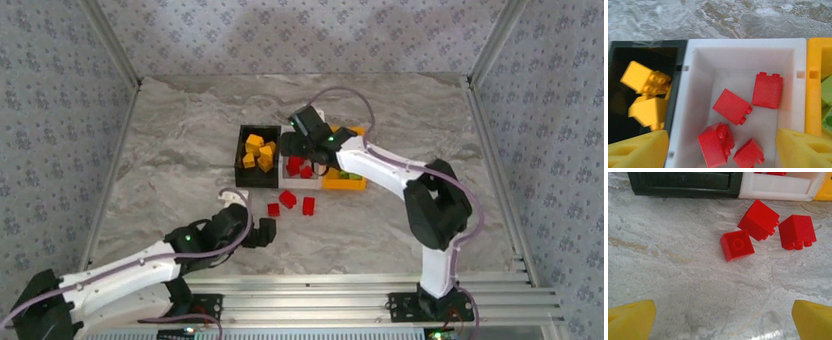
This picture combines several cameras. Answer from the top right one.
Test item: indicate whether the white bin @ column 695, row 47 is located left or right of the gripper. The answer is left.
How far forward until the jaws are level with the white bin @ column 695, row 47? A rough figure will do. The white bin @ column 695, row 47: 3 in.
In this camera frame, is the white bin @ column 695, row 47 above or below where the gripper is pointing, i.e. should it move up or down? Up, in the image.
